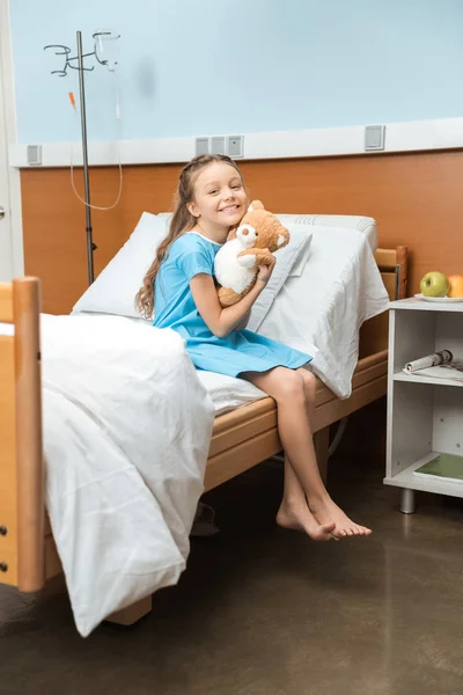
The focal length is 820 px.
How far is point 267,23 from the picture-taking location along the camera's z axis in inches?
106

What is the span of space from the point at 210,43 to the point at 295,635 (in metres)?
2.02

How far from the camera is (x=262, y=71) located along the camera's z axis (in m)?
2.73

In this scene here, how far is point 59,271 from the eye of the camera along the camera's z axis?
130 inches

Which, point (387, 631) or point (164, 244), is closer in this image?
point (387, 631)

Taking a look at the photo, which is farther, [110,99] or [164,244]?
[110,99]

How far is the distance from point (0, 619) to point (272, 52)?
6.34ft

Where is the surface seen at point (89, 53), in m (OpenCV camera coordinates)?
(-0.50, -1.04, 2.92)

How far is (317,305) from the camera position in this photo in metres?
2.24

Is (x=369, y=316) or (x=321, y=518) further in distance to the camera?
(x=369, y=316)

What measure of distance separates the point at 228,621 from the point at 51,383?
2.10 ft

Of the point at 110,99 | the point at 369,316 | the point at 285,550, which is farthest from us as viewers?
the point at 110,99

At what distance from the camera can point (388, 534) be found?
6.91 feet

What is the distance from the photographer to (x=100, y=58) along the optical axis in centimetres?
290

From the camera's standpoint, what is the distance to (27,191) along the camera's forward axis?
335 cm

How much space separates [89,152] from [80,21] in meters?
0.49

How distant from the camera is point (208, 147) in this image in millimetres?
2842

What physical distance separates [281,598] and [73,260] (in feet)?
6.19

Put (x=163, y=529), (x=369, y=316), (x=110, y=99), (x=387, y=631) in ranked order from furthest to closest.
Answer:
(x=110, y=99) > (x=369, y=316) > (x=387, y=631) > (x=163, y=529)

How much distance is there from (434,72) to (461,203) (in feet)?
1.28

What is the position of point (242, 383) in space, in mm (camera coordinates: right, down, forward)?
(25, 82, 1854)

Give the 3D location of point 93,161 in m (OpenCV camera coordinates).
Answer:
(-0.53, -0.71, 3.15)

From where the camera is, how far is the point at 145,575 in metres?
1.25
